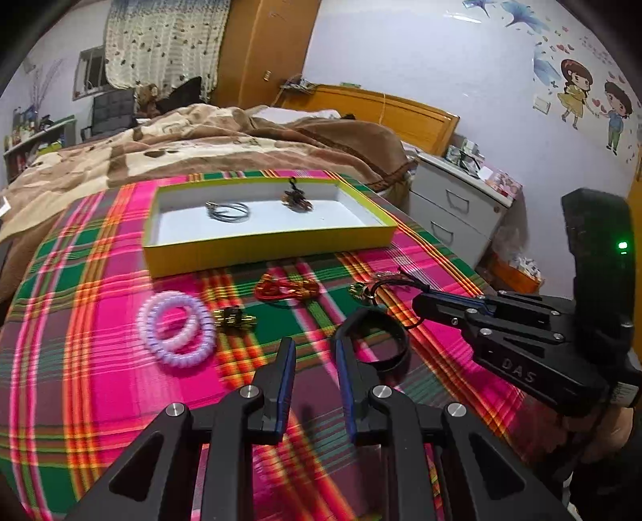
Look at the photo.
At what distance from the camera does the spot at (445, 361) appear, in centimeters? ~18.4 centimeters
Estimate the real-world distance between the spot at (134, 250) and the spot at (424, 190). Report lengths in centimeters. ~95.2 centimeters
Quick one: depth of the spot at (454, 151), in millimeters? ~976 millimeters
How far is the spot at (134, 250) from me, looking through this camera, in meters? ~0.206 meters
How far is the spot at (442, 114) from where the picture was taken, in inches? ~37.7 inches
